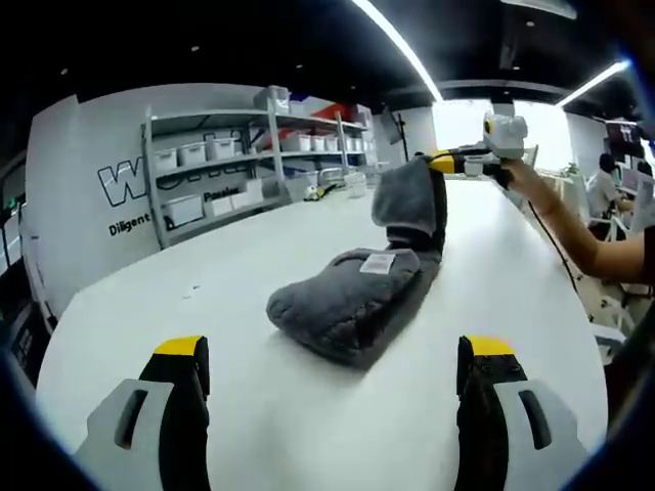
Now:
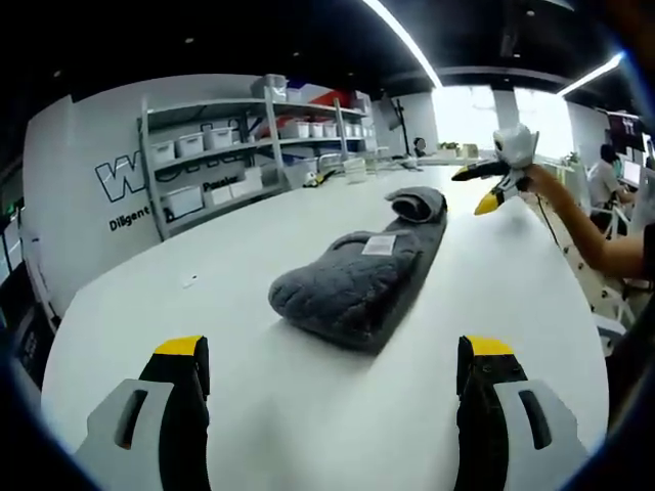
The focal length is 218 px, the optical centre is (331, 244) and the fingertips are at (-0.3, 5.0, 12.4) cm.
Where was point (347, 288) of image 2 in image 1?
[339, 305]
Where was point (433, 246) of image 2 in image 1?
[434, 266]
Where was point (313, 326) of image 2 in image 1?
[307, 340]
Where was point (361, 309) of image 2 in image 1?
[350, 326]
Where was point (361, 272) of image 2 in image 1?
[356, 290]
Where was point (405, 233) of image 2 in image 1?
[405, 252]
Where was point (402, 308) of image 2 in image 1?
[397, 326]
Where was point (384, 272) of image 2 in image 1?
[378, 291]
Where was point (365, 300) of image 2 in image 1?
[355, 317]
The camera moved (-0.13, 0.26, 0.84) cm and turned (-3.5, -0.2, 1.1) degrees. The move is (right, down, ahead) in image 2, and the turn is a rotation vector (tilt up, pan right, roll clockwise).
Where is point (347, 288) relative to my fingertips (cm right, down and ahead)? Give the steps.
Match in image 1: (339, 305)
Lens distortion: small
With the camera's turn undone = (339, 305) rotated by (3.5, 0.2, -1.1) degrees = (341, 291)
Shift in x = 341 − 347 = -6 px, too small to triangulate
Depth ≈ 16.9 cm
Right of the camera = (x − centre x) × depth ÷ focal length = (347 − 331) × 16.9 ÷ 218 = 1.2 cm
Down from the camera = (y − centre y) × depth ÷ focal length = (288 − 244) × 16.9 ÷ 218 = 3.4 cm
Offset = (right, down, depth) − fingertips = (1.2, 3.4, 16.9) − (-0.3, 5.0, 12.4) = (1.5, -1.6, 4.5) cm
If I closed now, would that point be between the fingertips? no
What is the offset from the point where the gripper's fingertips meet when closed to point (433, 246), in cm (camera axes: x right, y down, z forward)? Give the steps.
Match in image 1: (434, 266)
Lens distortion: small
With the camera's turn undone = (434, 266) rotated by (3.5, 0.2, -1.1) degrees = (435, 251)
Shift in y = 251 − 246 = 5 px, too small to triangulate
Depth ≈ 27.8 cm
Right of the camera ≈ 14.1 cm
Down from the camera ≈ 0.1 cm
Offset = (right, down, depth) − fingertips = (14.1, 0.1, 27.8) − (-0.3, 5.0, 12.4) = (14.4, -4.9, 15.4) cm
If I closed now, would that point be between the fingertips? no
